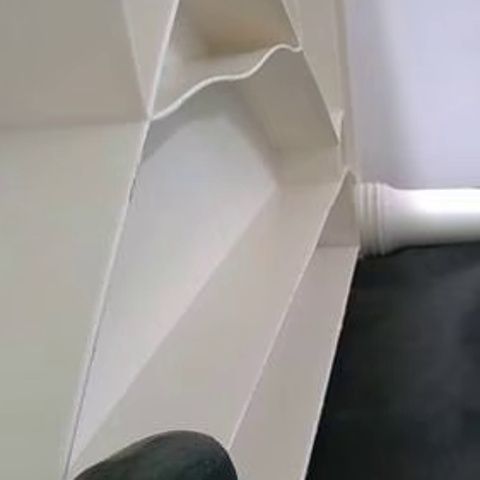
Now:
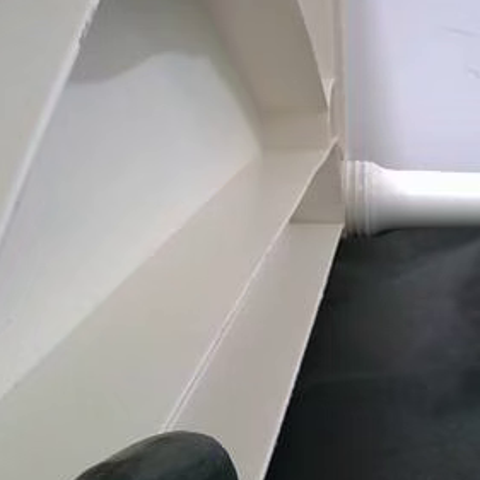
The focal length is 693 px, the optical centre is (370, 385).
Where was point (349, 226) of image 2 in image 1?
[364, 248]
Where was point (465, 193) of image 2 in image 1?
[476, 212]
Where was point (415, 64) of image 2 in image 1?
[426, 77]
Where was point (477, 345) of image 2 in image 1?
out of view
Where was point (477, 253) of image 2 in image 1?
out of view
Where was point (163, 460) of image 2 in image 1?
on the gripper
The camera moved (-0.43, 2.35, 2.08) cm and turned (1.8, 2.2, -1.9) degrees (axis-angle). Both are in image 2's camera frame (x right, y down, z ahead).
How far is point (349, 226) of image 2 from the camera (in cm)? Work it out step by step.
In image 1: (364, 248)
Lens distortion: small
Corrected for the turn = (364, 248) rotated by (-1.8, -2.2, 1.9) degrees = (342, 270)
Disparity in y = 270 - 226 = 44 px
Pixels from centre = 270 - 385 = -115 px
Depth = (focal length * move down - pixels from centre * move ahead) / disparity = (693 * 2.35 - (-115) * 2.08) / 44 = (1628.55 - (-239.2)) / 44 = 1867.75 / 44 = 42.4 cm
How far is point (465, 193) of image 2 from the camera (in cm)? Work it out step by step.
In image 1: (476, 212)
Lens distortion: small
Corrected for the turn = (476, 212) rotated by (-1.8, -2.2, 1.9) degrees = (453, 239)
Disparity in y = 239 - 193 = 46 px
Pixels from centre = 239 - 385 = -146 px
Depth = (focal length * move down - pixels from centre * move ahead) / disparity = (693 * 2.35 - (-146) * 2.08) / 46 = (1628.55 - (-303.68)) / 46 = 1932.23 / 46 = 42.0 cm
